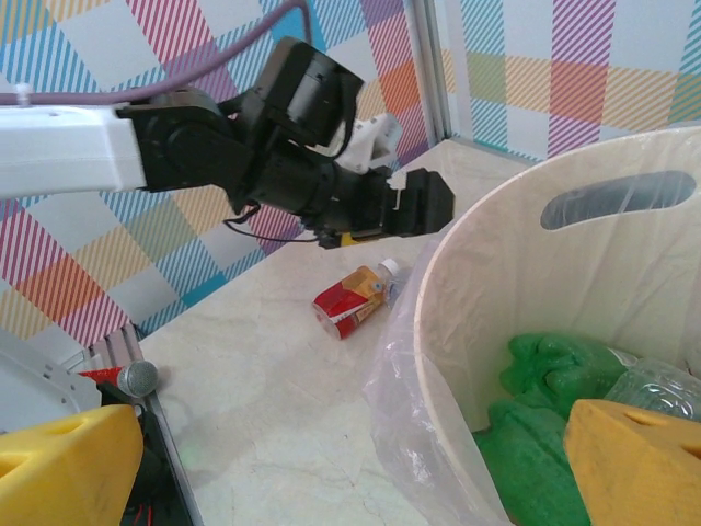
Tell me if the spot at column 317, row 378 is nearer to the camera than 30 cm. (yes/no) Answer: No
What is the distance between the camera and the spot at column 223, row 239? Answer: 78.1 cm
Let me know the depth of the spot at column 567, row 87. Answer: 65.2 cm
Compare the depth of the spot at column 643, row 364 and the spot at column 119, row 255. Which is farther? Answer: The spot at column 119, row 255
